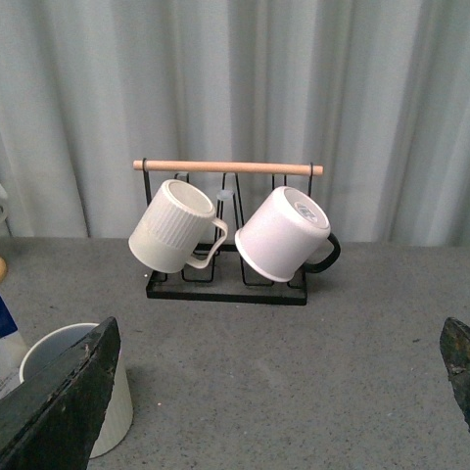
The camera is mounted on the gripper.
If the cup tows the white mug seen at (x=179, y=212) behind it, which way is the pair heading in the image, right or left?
right
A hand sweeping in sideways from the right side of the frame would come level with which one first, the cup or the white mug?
the cup
